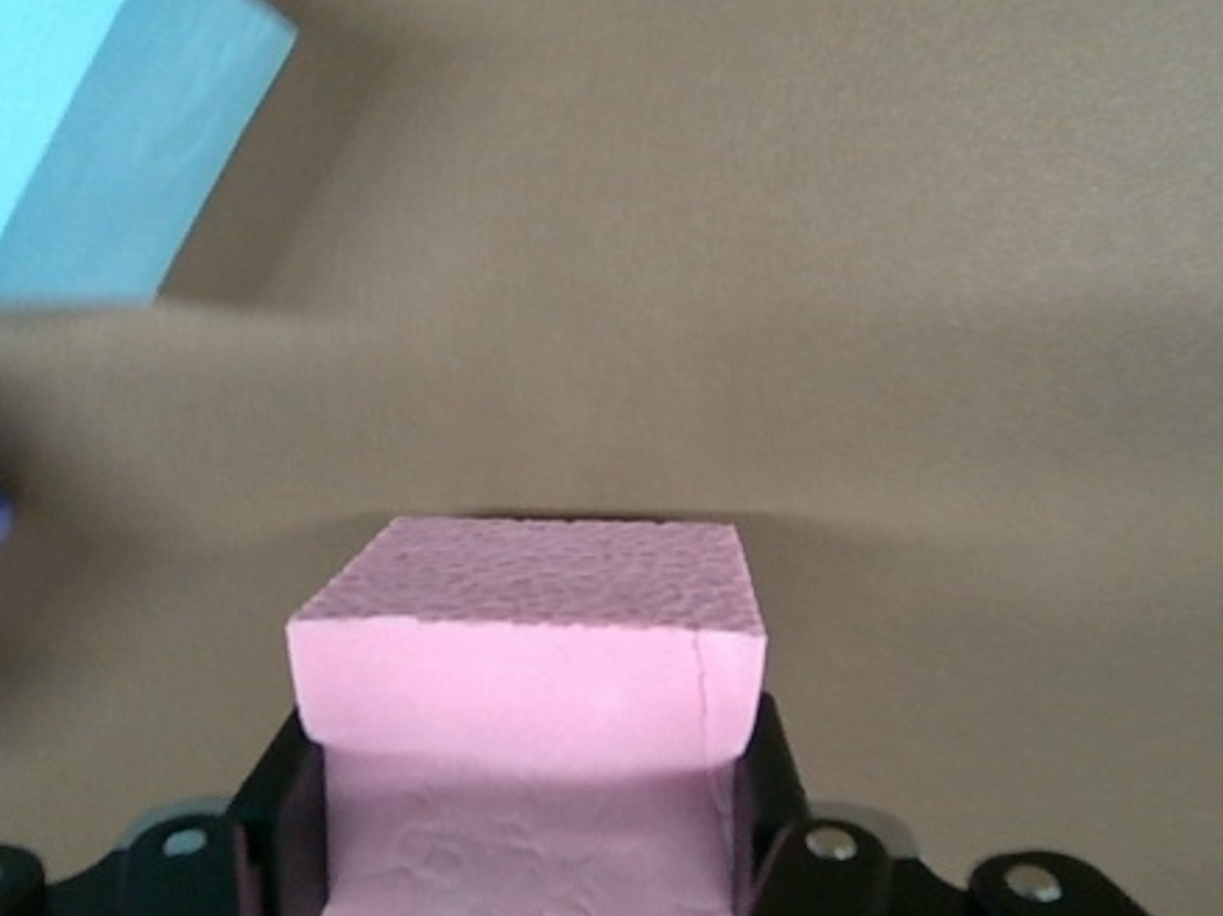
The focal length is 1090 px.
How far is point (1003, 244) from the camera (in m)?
0.203
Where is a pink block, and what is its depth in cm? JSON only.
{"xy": [526, 615], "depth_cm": 13.6}
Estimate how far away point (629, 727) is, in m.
0.134
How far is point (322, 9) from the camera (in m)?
0.205
